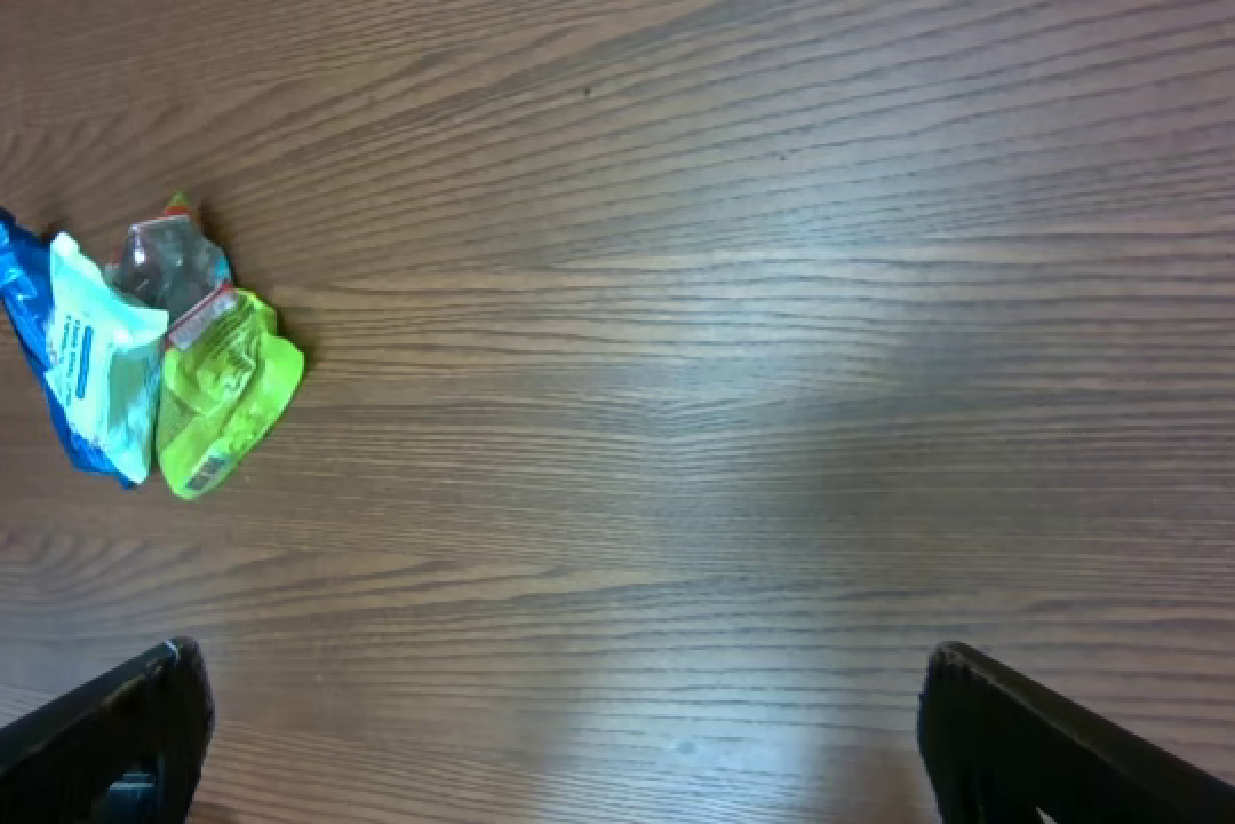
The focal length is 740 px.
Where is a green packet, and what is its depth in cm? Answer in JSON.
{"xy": [229, 367], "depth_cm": 43.1}
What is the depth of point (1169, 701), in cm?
32.1
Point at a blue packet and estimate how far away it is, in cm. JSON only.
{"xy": [14, 250], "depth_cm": 46.4}
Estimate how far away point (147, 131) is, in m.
0.48
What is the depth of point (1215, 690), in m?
0.32
